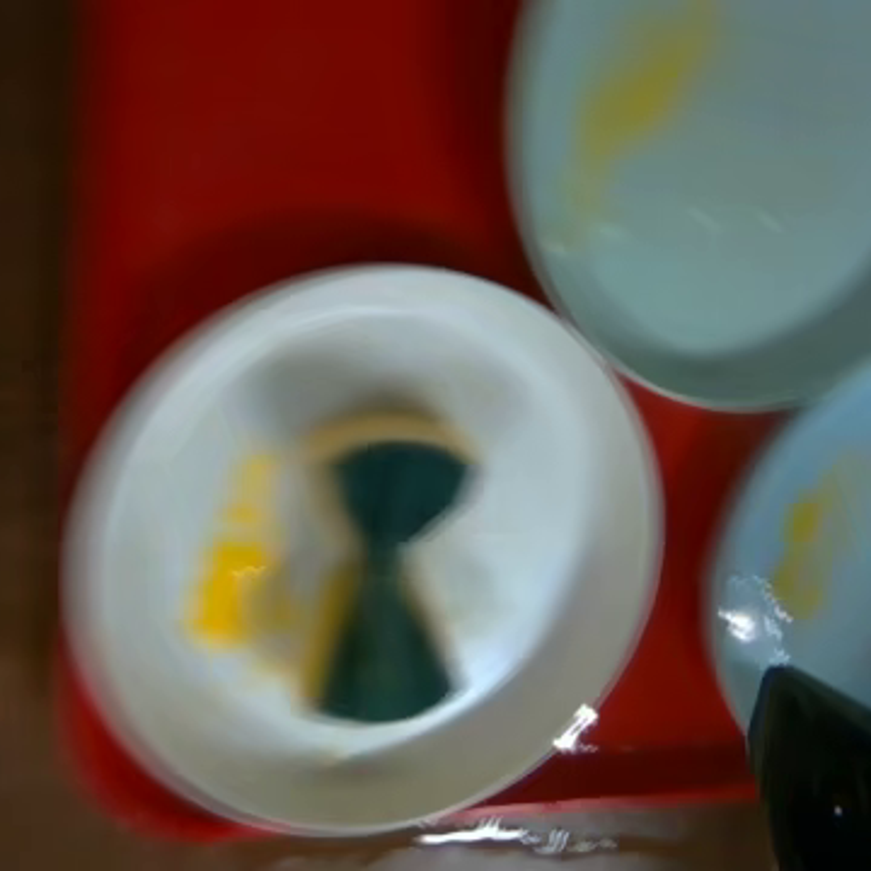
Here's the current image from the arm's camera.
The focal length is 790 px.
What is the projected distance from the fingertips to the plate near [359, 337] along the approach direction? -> 16.3cm
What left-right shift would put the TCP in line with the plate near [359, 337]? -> Left by 0.3cm
